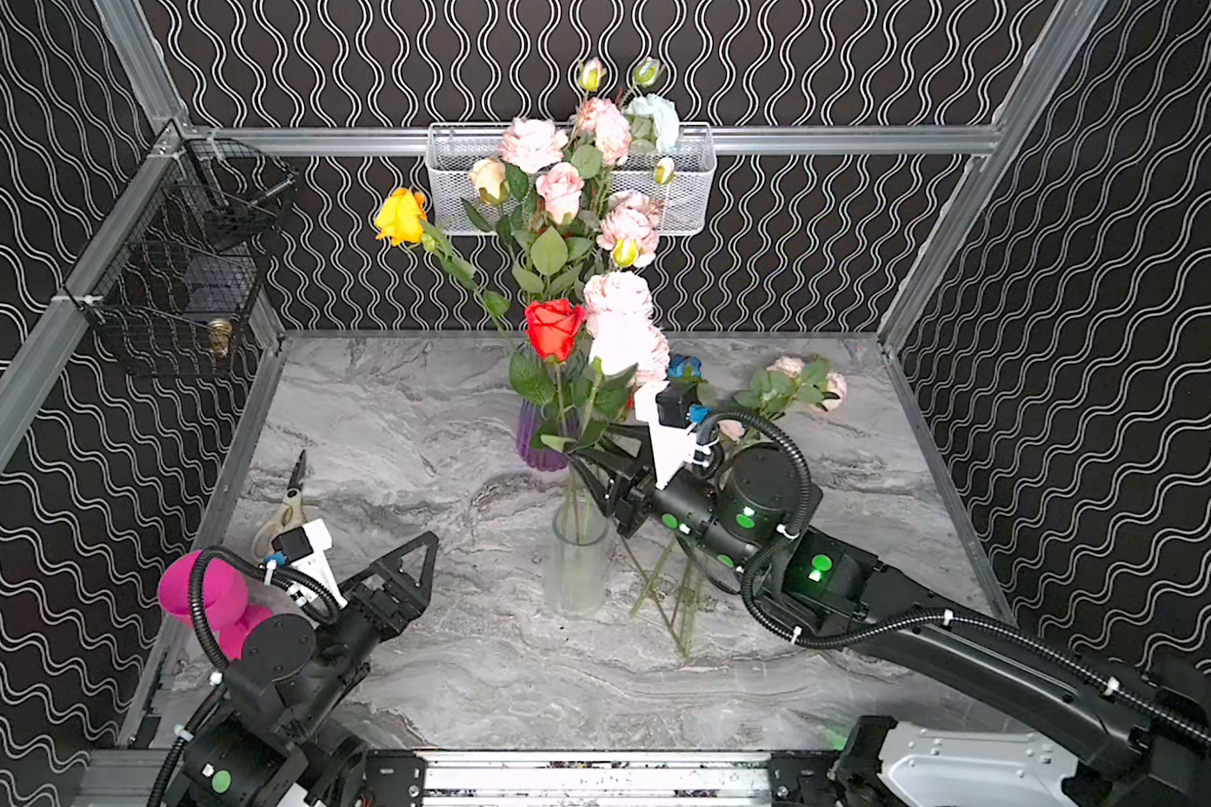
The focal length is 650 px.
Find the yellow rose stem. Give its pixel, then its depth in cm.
(400, 212), 77.7 cm
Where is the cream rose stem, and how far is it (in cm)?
(489, 176), 81.0 cm
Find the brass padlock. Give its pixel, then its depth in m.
(219, 328), 0.830 m
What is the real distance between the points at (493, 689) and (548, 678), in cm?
7.1
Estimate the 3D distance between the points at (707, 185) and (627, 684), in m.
0.670
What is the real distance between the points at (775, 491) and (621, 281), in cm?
26.6
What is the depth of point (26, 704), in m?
0.676
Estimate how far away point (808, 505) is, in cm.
48.8
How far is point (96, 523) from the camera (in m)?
0.787
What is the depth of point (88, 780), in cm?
77.6
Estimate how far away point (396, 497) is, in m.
1.007
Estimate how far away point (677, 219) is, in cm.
91.7
